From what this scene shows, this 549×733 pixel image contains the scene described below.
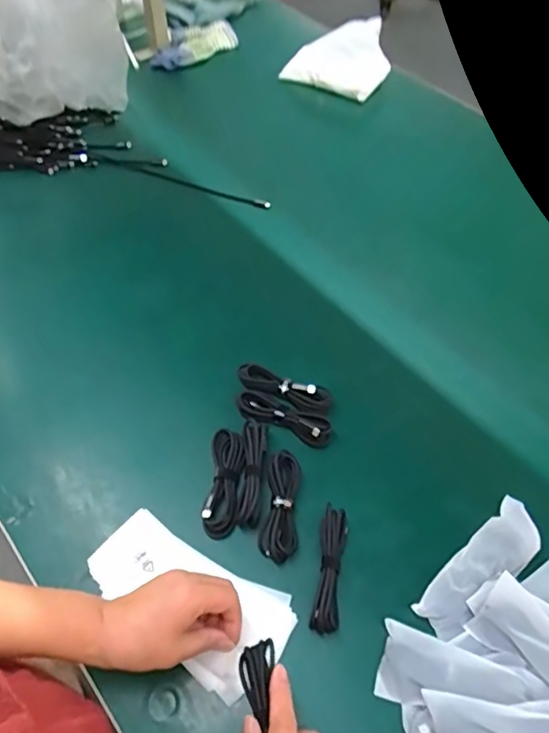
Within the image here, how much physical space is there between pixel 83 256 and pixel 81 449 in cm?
28.4

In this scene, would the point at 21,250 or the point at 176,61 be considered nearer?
the point at 21,250

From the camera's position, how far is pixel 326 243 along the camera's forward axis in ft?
2.725

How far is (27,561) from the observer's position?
520 mm

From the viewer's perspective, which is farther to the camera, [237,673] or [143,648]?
[237,673]

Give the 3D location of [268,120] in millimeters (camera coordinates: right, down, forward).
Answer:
(-11, -451, 990)

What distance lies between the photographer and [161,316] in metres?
0.740

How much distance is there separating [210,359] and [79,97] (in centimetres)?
52.4

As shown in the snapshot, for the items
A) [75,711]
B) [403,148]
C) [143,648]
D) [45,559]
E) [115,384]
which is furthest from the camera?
[403,148]

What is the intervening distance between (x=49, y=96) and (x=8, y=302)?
0.342 meters

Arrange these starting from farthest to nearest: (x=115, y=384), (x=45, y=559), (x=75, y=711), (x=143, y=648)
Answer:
(x=115, y=384), (x=45, y=559), (x=143, y=648), (x=75, y=711)

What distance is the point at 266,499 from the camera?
0.547m

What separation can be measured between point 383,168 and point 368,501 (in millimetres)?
655

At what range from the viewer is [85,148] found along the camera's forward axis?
90.4cm

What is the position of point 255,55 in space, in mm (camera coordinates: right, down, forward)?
(-37, -618, 1073)

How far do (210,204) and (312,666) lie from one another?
0.598 m

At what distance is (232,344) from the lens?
2.413ft

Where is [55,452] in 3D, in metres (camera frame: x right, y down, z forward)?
(-0.289, 0.114, 0.713)

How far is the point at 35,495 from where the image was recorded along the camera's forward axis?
1.845 ft

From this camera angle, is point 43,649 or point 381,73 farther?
point 381,73

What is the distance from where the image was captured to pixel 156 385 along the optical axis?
73.3cm

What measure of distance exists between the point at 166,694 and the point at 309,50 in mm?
1085

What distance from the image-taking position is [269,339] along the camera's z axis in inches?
28.74
